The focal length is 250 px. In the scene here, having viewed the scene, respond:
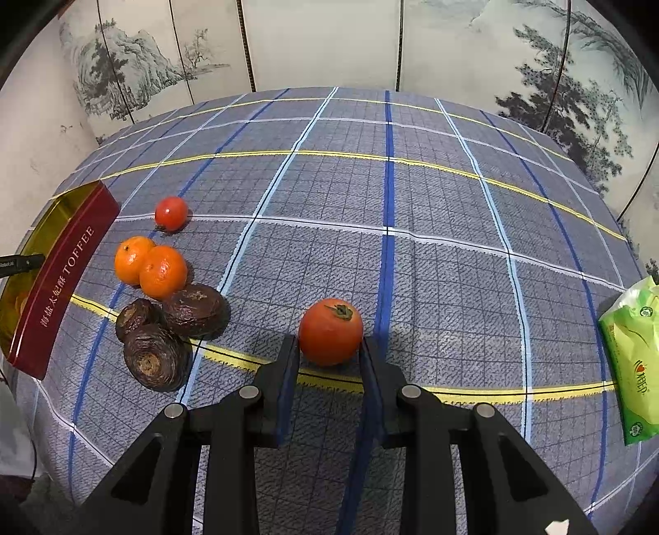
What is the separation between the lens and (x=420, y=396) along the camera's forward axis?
2.88 inches

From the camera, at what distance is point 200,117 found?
375 millimetres

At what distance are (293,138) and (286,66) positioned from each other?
0.634 metres

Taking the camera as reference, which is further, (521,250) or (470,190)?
(470,190)

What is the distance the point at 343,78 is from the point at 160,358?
0.874 m

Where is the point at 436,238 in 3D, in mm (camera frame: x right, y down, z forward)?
(81, -30, 174)

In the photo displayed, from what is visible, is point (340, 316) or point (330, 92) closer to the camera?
point (340, 316)

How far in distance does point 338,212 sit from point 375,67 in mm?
729

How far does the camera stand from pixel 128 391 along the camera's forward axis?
0.118 m

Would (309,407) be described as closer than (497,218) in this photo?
Yes

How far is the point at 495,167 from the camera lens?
0.782ft

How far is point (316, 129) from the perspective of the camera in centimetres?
28.3

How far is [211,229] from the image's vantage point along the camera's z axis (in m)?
0.191

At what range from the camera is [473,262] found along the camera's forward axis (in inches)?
6.38

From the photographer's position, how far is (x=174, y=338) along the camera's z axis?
0.120m

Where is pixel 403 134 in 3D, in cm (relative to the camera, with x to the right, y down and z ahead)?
(9.5, -18.4, 27.3)

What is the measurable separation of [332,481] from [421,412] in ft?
0.232

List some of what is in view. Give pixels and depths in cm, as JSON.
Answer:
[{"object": "plaid tablecloth", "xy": [412, 205], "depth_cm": 19.5}, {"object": "red persimmon", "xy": [330, 331], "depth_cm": 10.7}]
